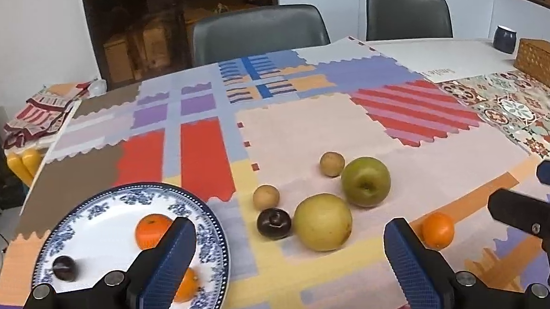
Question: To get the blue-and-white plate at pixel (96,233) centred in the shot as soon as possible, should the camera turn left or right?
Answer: left

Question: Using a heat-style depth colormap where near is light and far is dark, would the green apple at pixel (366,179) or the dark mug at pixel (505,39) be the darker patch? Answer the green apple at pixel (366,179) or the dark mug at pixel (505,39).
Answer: the dark mug

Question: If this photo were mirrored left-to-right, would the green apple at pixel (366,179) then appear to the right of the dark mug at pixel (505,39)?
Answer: yes

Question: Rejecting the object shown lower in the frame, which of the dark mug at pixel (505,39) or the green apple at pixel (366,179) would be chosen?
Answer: the dark mug

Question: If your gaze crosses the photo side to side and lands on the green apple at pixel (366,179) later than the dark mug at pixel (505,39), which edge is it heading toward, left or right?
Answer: left

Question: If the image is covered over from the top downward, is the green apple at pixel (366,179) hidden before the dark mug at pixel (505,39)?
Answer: no

